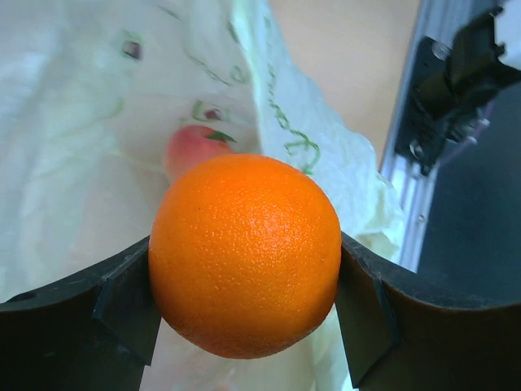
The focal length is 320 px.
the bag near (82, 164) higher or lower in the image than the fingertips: higher
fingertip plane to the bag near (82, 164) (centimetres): 17
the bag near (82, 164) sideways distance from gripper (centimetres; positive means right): -19
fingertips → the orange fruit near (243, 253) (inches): 2
